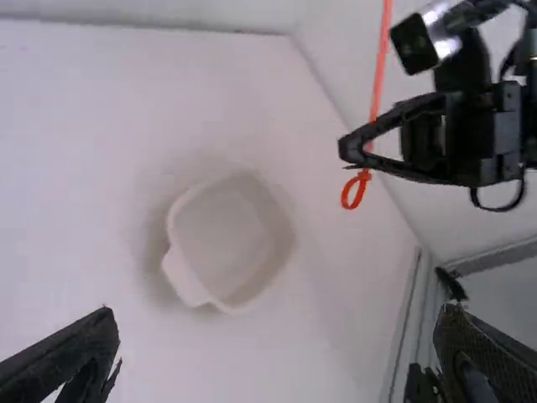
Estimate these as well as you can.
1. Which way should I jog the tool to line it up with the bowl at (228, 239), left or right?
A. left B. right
A
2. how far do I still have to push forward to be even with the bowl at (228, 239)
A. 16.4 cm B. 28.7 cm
B
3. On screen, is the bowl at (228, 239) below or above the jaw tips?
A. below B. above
B
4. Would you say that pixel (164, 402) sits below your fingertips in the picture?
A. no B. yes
B
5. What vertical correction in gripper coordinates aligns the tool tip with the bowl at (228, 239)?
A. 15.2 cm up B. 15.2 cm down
B
